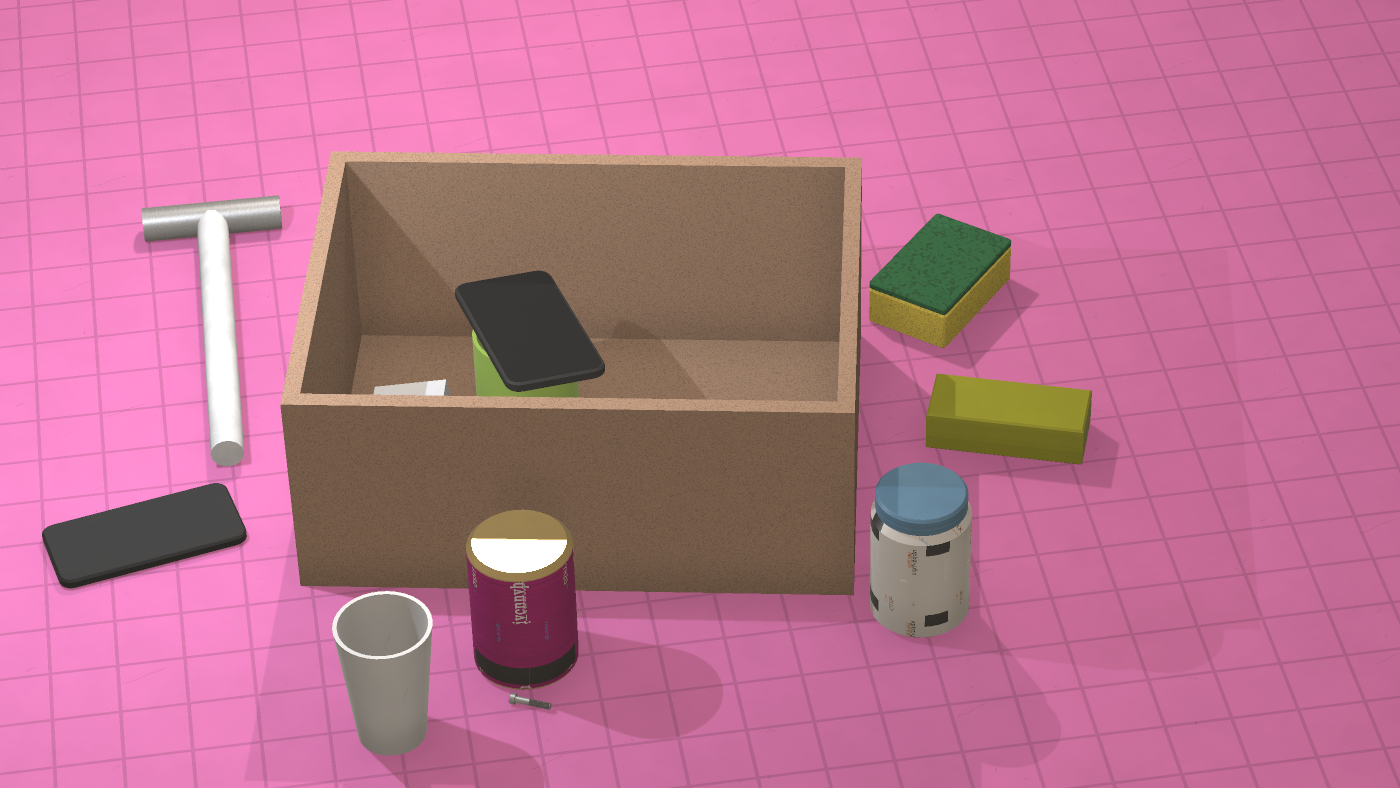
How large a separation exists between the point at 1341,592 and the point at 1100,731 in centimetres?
23.0

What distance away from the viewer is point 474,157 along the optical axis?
3.029 m

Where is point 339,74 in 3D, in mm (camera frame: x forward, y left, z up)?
(3415, 305, 271)

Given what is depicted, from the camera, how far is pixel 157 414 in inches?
120.83

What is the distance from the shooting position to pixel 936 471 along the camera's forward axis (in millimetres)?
2827

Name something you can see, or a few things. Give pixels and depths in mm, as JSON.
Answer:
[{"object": "can", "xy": [522, 599], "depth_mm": 2766}, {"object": "hammer", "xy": [217, 299], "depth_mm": 3136}]

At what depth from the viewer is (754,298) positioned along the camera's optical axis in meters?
3.093

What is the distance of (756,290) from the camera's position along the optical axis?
3088 millimetres

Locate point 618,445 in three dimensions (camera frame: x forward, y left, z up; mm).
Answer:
(2816, 57, -36)

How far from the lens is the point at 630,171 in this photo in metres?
3.022

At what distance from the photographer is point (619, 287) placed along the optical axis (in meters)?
3.092

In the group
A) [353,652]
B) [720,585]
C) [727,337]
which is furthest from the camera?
[727,337]

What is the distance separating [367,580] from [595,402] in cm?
23.6

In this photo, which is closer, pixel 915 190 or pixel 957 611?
pixel 957 611

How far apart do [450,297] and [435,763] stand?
47.0 cm

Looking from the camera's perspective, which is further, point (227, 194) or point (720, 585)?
point (227, 194)

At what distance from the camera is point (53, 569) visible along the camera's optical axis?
9.626 ft

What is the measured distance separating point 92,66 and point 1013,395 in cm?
90.5
